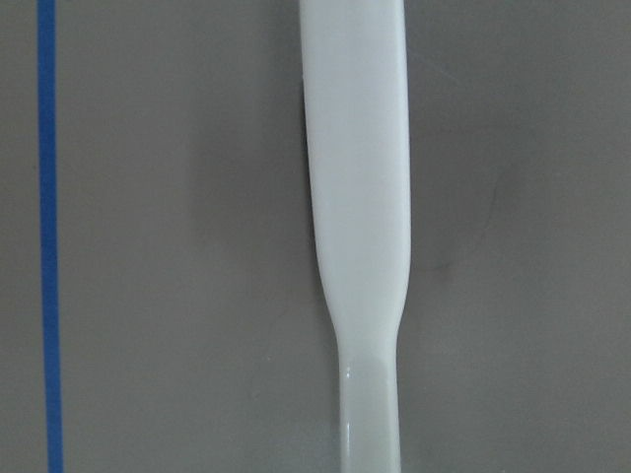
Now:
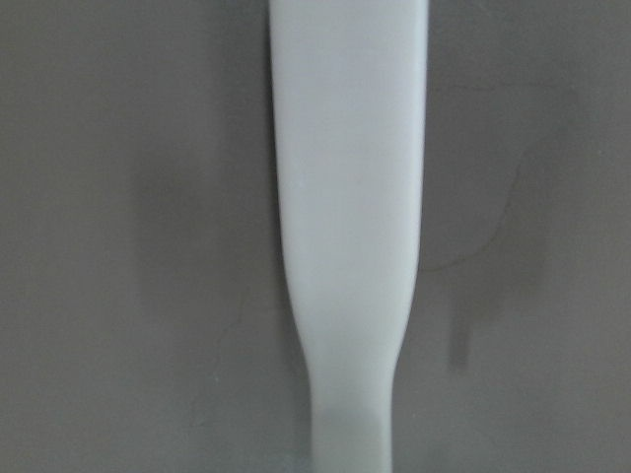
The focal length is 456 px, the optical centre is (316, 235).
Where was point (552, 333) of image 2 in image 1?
[532, 318]
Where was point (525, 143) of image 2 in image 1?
[498, 170]
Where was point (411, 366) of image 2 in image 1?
[420, 346]
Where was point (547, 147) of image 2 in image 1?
[516, 172]
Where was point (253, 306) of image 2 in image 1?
[296, 301]
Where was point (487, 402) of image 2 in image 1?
[483, 376]
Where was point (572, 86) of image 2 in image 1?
[531, 126]
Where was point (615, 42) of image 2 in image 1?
[562, 93]
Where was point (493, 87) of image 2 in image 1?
[470, 130]
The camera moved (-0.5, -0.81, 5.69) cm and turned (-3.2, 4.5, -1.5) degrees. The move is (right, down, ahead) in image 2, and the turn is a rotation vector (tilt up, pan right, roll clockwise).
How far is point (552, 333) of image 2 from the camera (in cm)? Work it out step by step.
Same point in image 1: (532, 318)
Lens distortion: small
Without the rotation = (532, 318) rotated by (3.2, -4.5, 1.5) degrees = (486, 295)
Parallax in x = 486 − 552 = -66 px
Pixels from centre = 486 − 316 = 170 px
Depth = (focal length × move right − pixels from centre × move ahead) / parallax = (456 × (-0.5) − 170 × 5.69) / (-66) = (-228 − 967.3) / (-66) = -1195.3 / (-66) = 18.1 cm
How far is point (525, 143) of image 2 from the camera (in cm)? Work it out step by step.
Same point in image 1: (498, 170)
Lens distortion: small
Without the rotation = (498, 170) rotated by (3.2, -4.5, 1.5) degrees = (461, 150)
Parallax in x = 461 − 525 = -64 px
Pixels from centre = 461 − 316 = 145 px
Depth = (focal length × move right − pixels from centre × move ahead) / parallax = (456 × (-0.5) − 145 × 5.69) / (-64) = (-228 − 825.05) / (-64) = -1053.05 / (-64) = 16.5 cm
